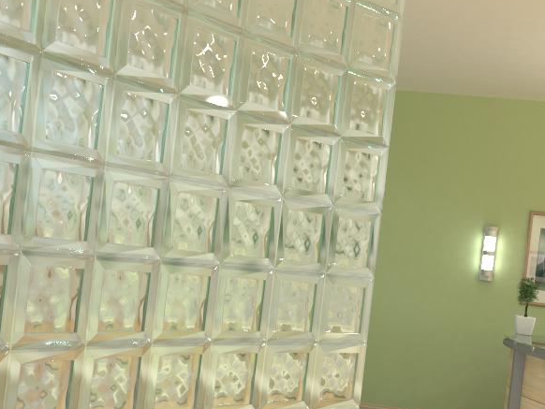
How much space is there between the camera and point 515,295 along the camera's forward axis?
8705 millimetres

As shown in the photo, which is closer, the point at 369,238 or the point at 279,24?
the point at 279,24

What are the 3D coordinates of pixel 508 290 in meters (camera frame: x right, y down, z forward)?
(2.52, 0.92, 8.72)

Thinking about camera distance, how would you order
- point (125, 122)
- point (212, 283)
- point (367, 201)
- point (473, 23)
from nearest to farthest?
point (125, 122) → point (212, 283) → point (367, 201) → point (473, 23)

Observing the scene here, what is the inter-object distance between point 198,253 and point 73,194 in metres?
0.40

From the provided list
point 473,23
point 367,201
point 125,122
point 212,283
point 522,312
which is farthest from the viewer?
point 522,312

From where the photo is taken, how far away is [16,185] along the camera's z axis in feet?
5.46

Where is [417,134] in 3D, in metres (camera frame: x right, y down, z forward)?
(1.58, -0.76, 9.06)

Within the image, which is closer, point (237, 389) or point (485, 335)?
point (237, 389)

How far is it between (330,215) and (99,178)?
2.57 feet

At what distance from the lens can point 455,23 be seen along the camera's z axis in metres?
6.39

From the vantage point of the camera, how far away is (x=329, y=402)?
242 centimetres

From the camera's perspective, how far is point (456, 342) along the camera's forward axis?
8.80 meters

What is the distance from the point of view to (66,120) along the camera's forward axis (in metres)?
1.76

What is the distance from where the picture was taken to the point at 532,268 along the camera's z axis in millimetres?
8688

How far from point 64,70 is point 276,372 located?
1.02m

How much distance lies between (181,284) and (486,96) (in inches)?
293

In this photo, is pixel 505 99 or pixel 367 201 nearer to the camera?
pixel 367 201

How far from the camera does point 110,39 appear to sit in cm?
184

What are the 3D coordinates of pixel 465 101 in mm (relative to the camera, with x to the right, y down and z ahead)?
(2088, -1109, 8967)

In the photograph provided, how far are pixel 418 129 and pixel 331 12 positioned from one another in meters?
6.84

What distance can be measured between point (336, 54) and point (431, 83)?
644 centimetres

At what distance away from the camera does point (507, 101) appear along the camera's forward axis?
8.88 meters
